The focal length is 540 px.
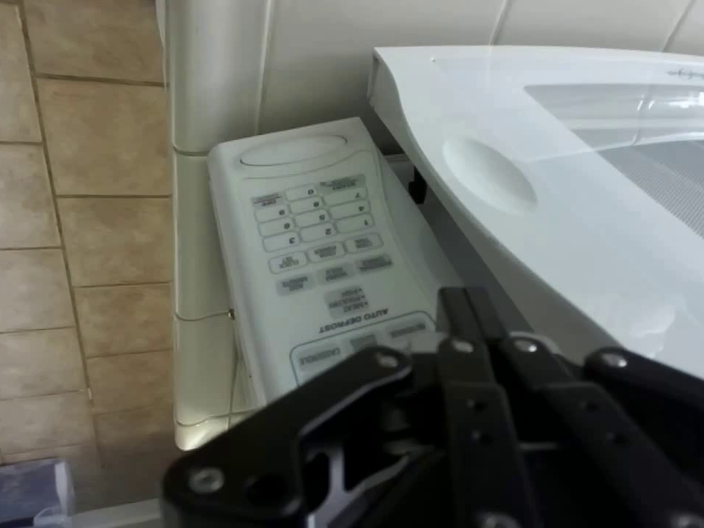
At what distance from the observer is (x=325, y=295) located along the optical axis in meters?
0.235

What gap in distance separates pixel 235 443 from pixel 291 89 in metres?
0.290

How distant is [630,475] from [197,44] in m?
0.306

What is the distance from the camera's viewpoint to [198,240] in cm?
39.8

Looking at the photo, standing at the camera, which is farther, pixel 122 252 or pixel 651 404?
pixel 122 252

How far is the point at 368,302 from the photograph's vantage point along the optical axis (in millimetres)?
230

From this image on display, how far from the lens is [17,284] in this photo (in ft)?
4.879

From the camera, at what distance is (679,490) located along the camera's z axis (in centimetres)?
7.3

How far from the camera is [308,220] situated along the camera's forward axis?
27.5 centimetres

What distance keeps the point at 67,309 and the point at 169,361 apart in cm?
40.1

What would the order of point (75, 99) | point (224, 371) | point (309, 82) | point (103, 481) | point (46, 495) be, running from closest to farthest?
point (309, 82) < point (224, 371) < point (75, 99) < point (46, 495) < point (103, 481)

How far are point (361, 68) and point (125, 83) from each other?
3.439 feet

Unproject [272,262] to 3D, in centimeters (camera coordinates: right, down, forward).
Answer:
(-3.7, -0.1, 25.3)

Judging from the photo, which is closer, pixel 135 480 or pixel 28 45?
pixel 28 45

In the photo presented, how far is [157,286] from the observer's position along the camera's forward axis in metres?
1.640

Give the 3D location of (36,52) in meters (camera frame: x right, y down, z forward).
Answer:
(-0.652, -0.438, 1.129)

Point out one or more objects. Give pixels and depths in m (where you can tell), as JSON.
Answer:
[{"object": "black latch", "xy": [417, 188]}, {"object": "control strip", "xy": [329, 249], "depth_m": 0.257}, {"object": "oval door button", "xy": [293, 149], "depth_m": 0.320}]

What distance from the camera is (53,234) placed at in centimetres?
142.2
